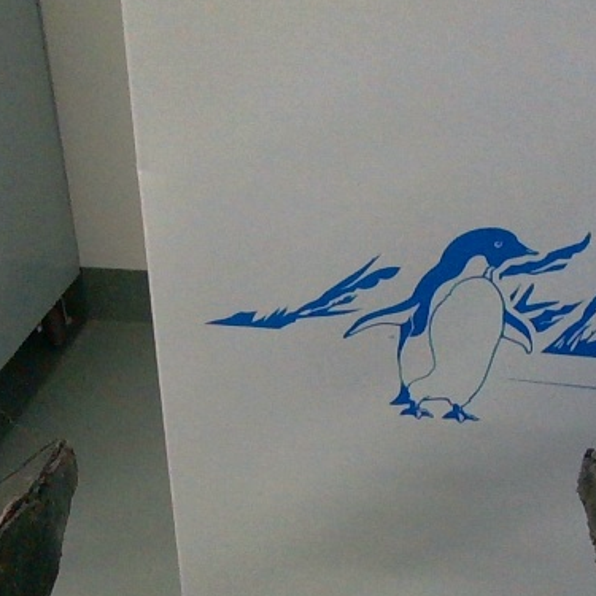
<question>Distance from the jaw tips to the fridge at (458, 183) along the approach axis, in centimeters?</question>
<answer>around 24.3 cm</answer>
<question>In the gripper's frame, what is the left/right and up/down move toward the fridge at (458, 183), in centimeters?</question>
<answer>right by 8.9 cm and down by 2.6 cm</answer>
